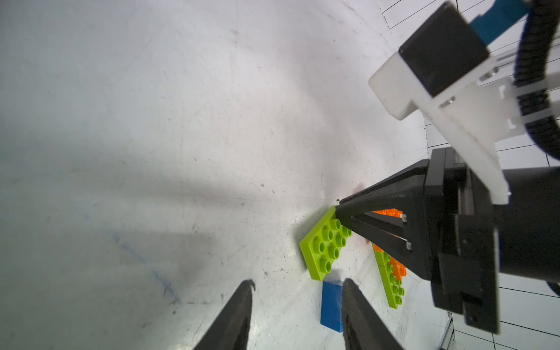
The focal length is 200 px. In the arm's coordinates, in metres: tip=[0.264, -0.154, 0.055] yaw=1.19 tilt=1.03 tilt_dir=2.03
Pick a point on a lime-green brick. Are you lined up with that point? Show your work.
Lime-green brick: pixel (323, 241)
Spot straight below the gripper: (240, 273)
Error right in the picture ~ 0.069 m
Error up in the picture ~ 0.015 m
Picture right, in the arm's axes = (cos(yaw), sin(yaw)) = (cos(1.19), sin(1.19)) = (0.372, 0.928)
Picture up, in the arm's axes = (-sin(yaw), cos(yaw)) = (-0.928, 0.372)
Move = error right * picture right + error up * picture up = 0.069 * (0.372, 0.928) + 0.015 * (-0.928, 0.372) = (0.012, 0.070) m
Goal = tip + move = (0.264, -0.154) + (0.012, 0.070) = (0.276, -0.084) m
Length of the move = sqrt(0.012**2 + 0.070**2) = 0.071 m
Lined up (within 0.02 m)? 0.071 >= 0.02, so no
